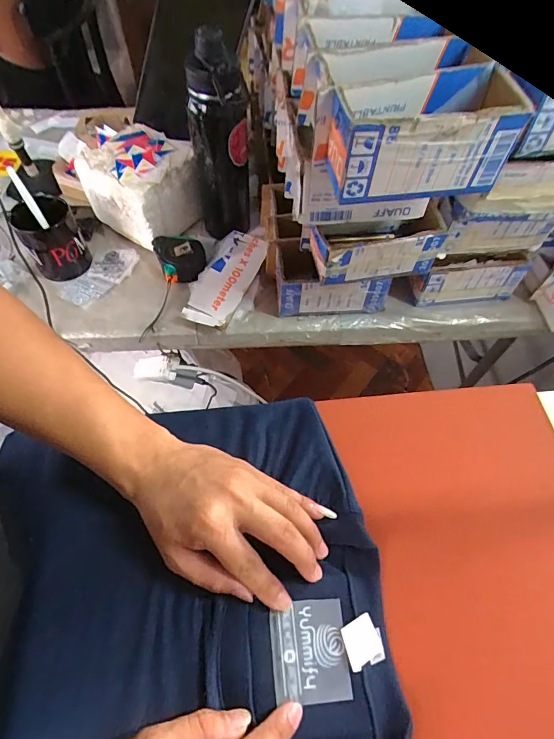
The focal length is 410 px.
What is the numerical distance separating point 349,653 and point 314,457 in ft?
0.47

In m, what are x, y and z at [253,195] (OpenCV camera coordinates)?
(-0.044, -0.328, 0.776)

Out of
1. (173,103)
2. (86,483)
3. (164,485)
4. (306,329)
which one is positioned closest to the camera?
(164,485)

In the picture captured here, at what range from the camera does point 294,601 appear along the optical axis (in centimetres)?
30.3

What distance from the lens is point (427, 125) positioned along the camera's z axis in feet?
1.04

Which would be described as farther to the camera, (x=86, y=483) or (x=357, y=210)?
(x=357, y=210)

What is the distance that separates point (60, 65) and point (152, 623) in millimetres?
1666

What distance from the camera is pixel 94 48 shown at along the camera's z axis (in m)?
1.48

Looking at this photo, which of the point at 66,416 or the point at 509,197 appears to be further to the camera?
the point at 509,197

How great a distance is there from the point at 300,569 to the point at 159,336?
0.41m

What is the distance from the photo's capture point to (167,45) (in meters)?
0.64

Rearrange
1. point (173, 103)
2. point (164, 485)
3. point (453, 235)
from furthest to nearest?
point (173, 103) → point (453, 235) → point (164, 485)

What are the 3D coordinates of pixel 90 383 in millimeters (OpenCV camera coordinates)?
(-144, 11, 317)

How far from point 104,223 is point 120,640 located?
629mm

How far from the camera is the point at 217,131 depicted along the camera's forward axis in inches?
21.25

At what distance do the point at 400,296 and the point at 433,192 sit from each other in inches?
10.93

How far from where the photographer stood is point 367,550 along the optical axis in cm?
32.0

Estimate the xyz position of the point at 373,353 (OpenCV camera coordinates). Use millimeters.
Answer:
(349, -58, 1482)

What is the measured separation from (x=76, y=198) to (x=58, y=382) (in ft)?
1.85

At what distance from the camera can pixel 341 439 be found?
1.260 ft

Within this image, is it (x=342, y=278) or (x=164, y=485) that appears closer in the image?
(x=164, y=485)

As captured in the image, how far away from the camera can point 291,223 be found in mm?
611

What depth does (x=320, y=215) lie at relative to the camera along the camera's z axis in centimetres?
47.4
